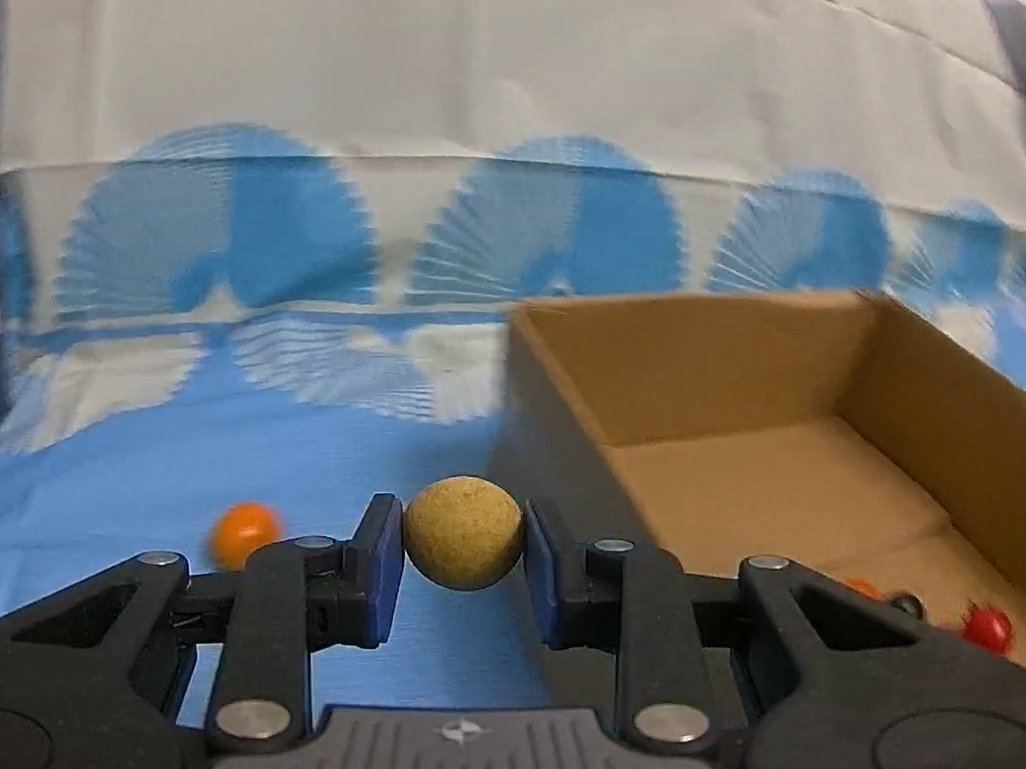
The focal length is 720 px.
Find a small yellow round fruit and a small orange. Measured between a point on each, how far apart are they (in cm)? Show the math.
Small yellow round fruit: at (463, 536), depth ≈ 14.0 cm
Small orange: at (249, 523), depth ≈ 36.7 cm
Offset across the image ≈ 13.2 cm
Depth offset = 36.7 - 14.0 = 22.7 cm
Total distance = √(offset across the image² + depth offset²) = √(13.2² + 22.7²) = 26.3 cm
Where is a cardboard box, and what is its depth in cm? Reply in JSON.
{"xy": [830, 433], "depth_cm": 47.6}
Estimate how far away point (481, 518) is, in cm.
14.2
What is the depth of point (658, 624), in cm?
8.0
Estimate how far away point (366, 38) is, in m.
0.55
